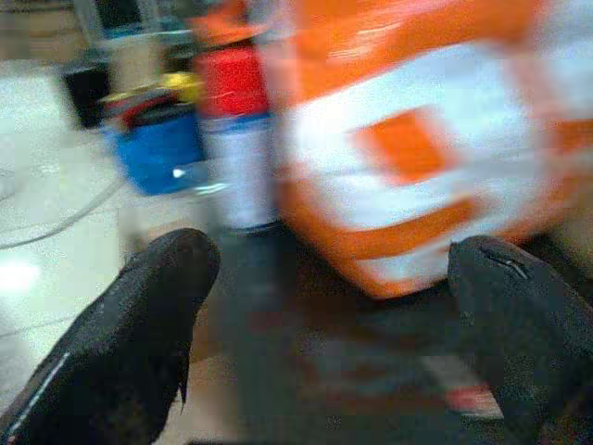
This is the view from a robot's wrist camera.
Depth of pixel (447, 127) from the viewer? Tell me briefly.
From where the picture was taken, pixel (447, 127) is about 0.249 meters away.
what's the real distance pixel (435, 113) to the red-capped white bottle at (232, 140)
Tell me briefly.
The 3D distance between pixel (435, 113) and the red-capped white bottle at (232, 140) comes to 0.195 meters.
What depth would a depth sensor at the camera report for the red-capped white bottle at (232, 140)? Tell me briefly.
The estimated depth of the red-capped white bottle at (232, 140) from the camera is 0.364 meters.
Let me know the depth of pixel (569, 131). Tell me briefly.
Looking through the camera, pixel (569, 131) is about 0.280 meters away.
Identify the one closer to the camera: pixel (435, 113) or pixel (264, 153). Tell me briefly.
In the comparison between pixel (435, 113) and pixel (264, 153), the closer to the camera is pixel (435, 113).
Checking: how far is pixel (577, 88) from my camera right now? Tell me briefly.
Pixel (577, 88) has a depth from the camera of 0.257 meters.
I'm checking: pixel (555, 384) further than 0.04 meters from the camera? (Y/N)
Y.
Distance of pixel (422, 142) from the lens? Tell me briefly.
Pixel (422, 142) is at a depth of 0.253 meters.
